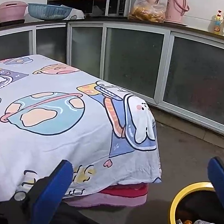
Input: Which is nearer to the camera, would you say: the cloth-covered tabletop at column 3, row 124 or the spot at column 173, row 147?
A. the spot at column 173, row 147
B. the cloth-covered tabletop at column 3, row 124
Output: B
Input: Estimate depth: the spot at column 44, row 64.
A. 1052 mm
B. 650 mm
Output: B
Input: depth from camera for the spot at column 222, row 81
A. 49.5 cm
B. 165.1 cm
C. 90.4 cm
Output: C
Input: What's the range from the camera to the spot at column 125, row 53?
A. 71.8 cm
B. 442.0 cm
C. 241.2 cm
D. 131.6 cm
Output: D
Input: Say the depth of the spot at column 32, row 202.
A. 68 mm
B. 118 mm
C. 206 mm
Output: A
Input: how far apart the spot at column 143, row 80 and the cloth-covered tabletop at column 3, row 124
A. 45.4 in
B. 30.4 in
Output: A
